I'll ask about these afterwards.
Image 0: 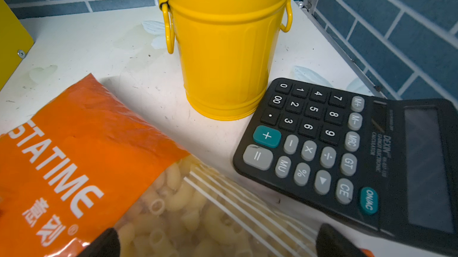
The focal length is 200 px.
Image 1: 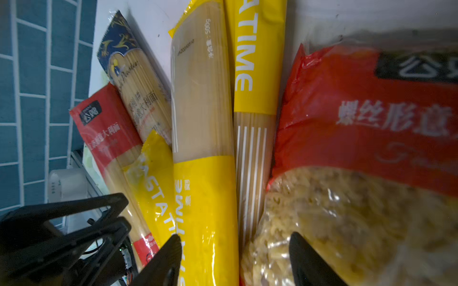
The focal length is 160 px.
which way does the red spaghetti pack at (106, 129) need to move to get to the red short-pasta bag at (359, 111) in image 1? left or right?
Right

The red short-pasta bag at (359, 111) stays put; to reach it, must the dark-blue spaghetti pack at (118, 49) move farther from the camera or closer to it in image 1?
Closer

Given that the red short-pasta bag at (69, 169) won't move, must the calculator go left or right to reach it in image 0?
Left

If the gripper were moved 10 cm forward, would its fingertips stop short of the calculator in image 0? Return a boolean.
False

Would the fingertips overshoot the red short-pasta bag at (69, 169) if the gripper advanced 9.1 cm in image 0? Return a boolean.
True

